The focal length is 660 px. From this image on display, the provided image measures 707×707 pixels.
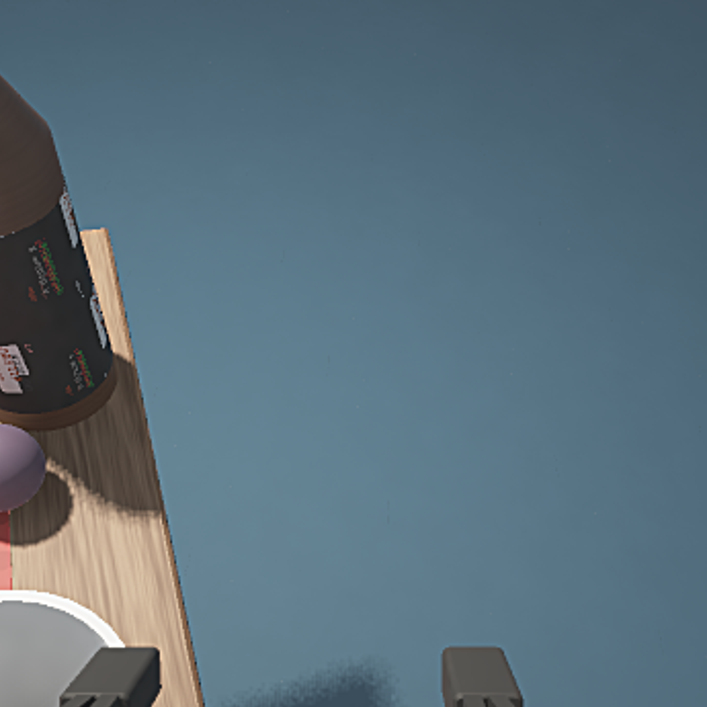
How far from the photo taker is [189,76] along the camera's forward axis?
6.600 feet

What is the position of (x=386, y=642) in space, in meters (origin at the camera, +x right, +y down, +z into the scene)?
(0.049, 0.431, 0.945)

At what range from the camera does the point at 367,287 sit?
1476mm

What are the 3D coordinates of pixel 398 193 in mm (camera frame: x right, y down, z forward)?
(116, -401, 1729)

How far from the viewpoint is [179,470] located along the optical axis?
3.656 ft

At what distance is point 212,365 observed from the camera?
4.197ft

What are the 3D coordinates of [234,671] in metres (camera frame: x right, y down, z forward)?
(-0.168, 0.450, 0.899)

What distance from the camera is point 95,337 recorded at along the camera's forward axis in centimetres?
32.7

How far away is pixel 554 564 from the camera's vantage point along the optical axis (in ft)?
3.472

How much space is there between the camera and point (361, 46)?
7.438ft

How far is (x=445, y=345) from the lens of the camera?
138.0cm

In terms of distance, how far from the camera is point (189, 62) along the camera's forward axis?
2.069 meters
